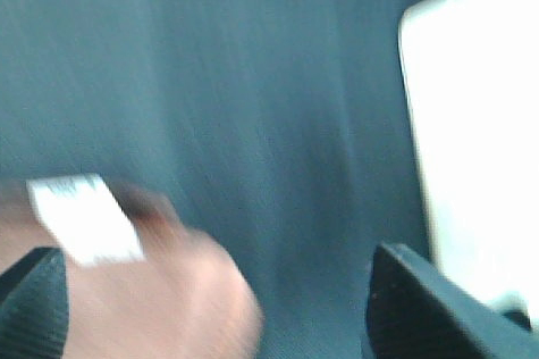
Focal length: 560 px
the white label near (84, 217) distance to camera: 24.7 cm
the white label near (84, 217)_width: 3.3 cm
